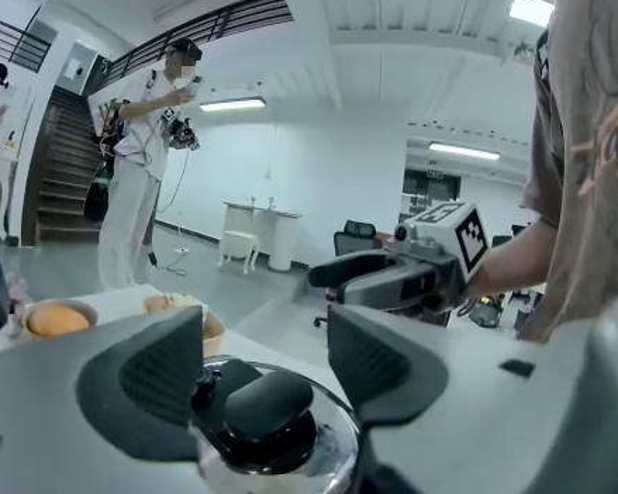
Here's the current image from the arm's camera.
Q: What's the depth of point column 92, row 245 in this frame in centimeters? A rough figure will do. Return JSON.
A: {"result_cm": 157}
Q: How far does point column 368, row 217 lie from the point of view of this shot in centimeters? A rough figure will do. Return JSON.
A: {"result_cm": 285}
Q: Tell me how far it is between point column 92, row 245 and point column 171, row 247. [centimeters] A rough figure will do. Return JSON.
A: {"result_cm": 104}
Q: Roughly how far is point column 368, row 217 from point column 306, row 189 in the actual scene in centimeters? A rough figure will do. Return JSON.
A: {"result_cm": 94}
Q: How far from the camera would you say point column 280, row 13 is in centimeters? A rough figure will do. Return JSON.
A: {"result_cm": 162}
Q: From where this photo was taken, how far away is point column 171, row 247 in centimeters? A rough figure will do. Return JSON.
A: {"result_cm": 252}
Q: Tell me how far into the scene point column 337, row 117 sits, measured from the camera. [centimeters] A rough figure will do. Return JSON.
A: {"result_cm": 277}
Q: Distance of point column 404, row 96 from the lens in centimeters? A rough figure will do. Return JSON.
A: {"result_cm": 239}
